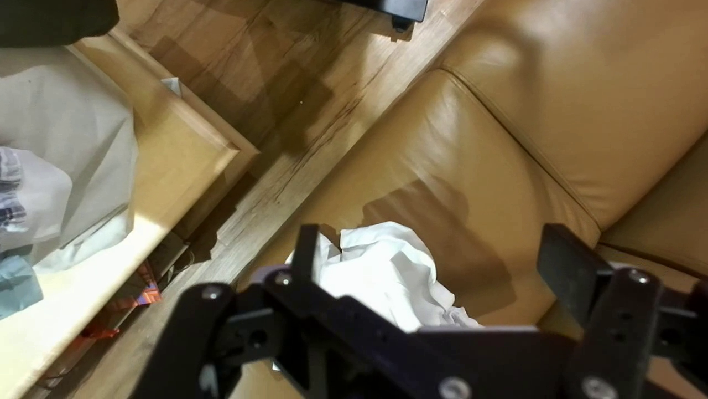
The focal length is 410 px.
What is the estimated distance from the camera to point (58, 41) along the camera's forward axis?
17.50 inches

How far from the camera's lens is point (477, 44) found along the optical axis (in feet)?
2.534

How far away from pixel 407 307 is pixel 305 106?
0.789 m

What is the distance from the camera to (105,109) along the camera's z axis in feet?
1.898

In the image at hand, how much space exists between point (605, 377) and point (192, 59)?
4.069ft

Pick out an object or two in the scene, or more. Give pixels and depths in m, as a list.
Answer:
- white shirt [382,277]: 0.549 m

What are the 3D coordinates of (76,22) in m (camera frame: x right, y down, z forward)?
(-0.316, -0.201, 0.459)

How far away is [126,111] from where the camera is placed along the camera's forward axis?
62.2cm

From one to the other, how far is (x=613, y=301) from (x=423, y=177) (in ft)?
2.131

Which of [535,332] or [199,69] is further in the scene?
[199,69]

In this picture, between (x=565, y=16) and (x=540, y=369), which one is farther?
(x=565, y=16)

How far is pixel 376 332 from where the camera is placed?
3.42 inches

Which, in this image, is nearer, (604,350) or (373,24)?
(604,350)

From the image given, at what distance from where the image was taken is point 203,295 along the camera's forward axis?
0.105 m

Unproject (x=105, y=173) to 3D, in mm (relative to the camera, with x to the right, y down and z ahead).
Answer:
(-375, -41, 609)

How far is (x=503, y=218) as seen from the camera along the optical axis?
76.8 centimetres

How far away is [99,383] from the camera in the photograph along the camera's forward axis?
3.833 feet

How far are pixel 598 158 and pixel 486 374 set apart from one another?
86.8 cm
